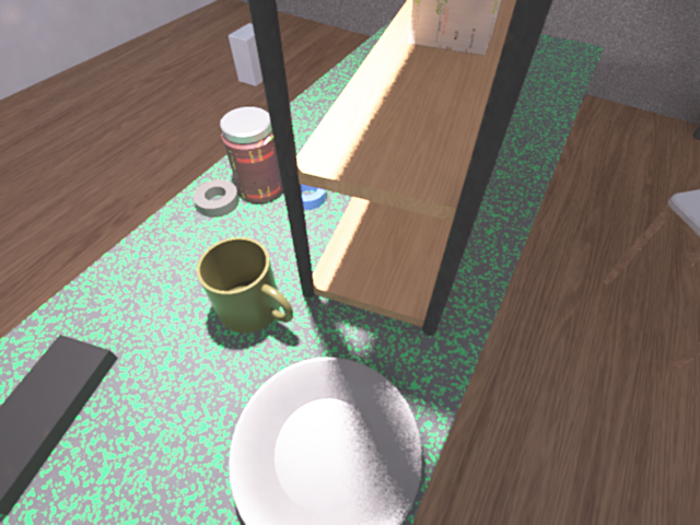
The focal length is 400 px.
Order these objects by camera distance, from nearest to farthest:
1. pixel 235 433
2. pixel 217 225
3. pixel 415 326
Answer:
1. pixel 235 433
2. pixel 415 326
3. pixel 217 225

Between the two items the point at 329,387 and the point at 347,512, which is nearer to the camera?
the point at 347,512

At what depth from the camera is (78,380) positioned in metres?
0.416

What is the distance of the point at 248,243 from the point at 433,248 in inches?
9.50

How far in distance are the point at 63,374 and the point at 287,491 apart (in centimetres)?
26.7

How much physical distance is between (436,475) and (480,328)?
928 mm

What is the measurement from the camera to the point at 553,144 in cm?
69.5

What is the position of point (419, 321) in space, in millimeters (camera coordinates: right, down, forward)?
(82, 69, 468)

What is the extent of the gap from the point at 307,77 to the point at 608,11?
5.875 ft

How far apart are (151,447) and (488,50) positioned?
0.586 m

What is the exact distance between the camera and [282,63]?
0.275m

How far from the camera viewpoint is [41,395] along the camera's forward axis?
406 mm

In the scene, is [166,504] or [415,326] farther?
[415,326]

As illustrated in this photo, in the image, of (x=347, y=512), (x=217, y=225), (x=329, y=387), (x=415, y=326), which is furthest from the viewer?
(x=217, y=225)

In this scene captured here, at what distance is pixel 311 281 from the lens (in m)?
0.479

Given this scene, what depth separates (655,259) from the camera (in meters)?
1.704

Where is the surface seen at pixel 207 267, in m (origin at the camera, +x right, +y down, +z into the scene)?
(-0.161, 0.006, 0.447)

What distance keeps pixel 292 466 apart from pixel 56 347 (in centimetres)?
29.5

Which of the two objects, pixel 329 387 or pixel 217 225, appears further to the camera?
pixel 217 225

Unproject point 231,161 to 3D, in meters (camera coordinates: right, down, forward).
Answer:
(-0.166, -0.142, 0.554)

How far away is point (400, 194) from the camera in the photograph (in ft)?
1.084

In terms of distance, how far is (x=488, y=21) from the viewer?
0.451 m

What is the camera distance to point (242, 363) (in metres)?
0.449
